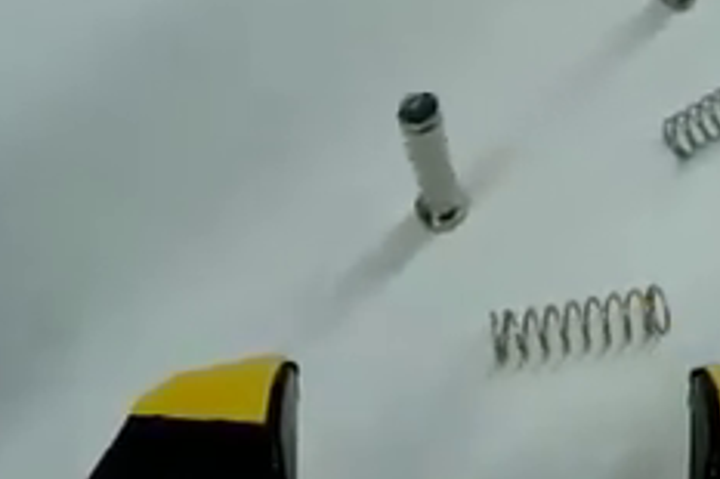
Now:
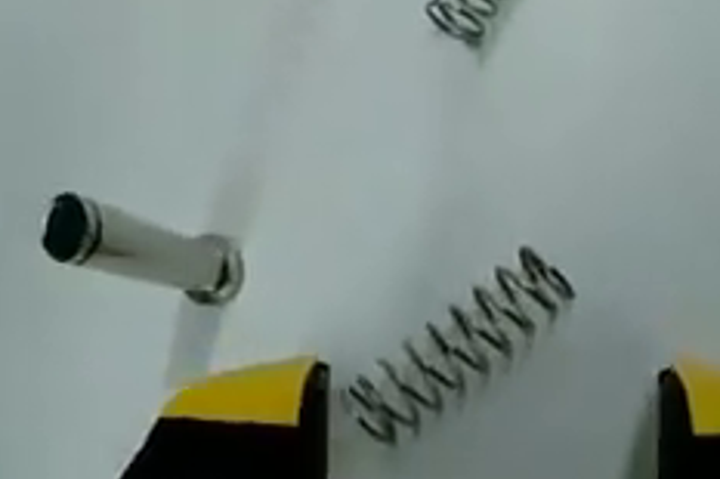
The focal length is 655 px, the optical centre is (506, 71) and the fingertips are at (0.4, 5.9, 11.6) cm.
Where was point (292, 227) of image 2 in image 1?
[513, 210]
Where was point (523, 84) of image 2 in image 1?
[702, 198]
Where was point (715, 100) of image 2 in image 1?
out of view
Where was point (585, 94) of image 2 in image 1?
out of view
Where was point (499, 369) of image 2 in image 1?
[601, 349]
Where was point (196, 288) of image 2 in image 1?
[427, 211]
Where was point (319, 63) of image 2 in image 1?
[579, 123]
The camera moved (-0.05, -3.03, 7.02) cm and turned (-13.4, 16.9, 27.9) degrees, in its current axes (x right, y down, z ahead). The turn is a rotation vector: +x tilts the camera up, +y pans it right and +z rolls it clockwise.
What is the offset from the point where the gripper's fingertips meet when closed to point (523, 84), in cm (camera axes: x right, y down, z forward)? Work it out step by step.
Match in image 1: (702, 198)
Lens distortion: small
With the camera's turn undone = (702, 198) rotated by (13.4, -16.9, -27.9) degrees = (508, -10)
Disparity in y = -10 - 84 = -94 px
Pixels from centre = -10 - 71 = -81 px
Depth = (focal length · move down - pixels from centre · move ahead) / disparity = (655 · (-3.03) - (-81) · 7.02) / (-94) = (-1984.65 - (-568.62)) / (-94) = -1416.03 / (-94) = 15.1 cm
Right of the camera = (x - centre x) · depth / focal length = (523 - 506) · 15.1 / 655 = 0.4 cm
Down from the camera = (y - centre y) · depth / focal length = (84 - 71) · 15.1 / 655 = 0.3 cm
Offset = (right, down, depth) - fingertips = (0.4, 0.3, 15.1) - (0.4, 5.9, 11.6) = (0.0, -5.6, 3.5) cm
Is that point where the fingertips would close? no
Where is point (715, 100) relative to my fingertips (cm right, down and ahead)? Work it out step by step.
Match in image 1: out of view, so can't triangulate
Depth ≈ 15.3 cm
Right of the camera ≈ 5.1 cm
Down from the camera ≈ 0.7 cm
Offset = (right, down, depth) - fingertips = (5.1, 0.7, 15.3) - (0.4, 5.9, 11.6) = (4.7, -5.2, 3.7) cm
Is that point where the fingertips would close? no
